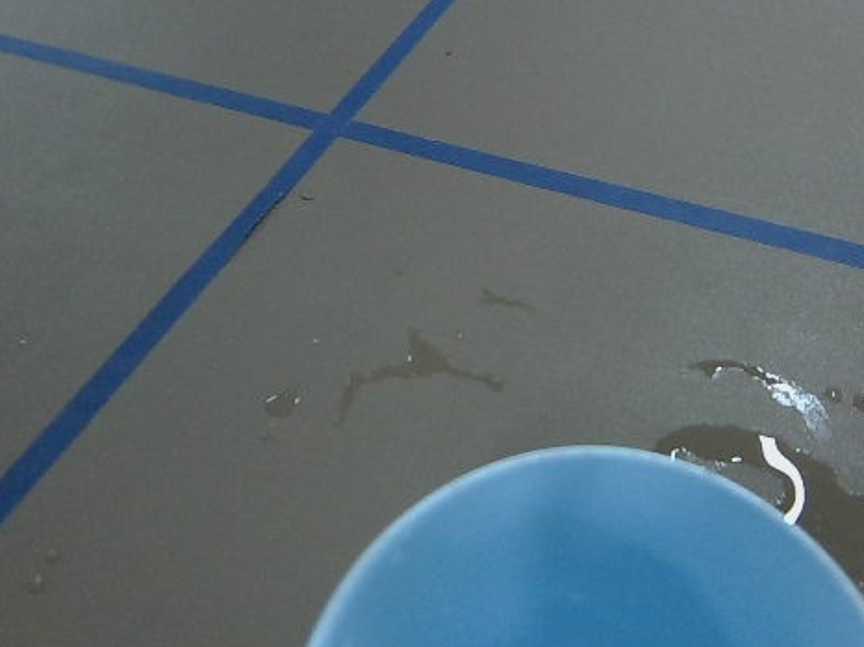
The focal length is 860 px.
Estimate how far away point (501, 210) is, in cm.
28.3
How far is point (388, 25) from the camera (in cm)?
35.9
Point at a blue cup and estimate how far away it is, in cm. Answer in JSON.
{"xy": [577, 586], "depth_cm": 15.6}
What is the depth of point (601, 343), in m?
0.246
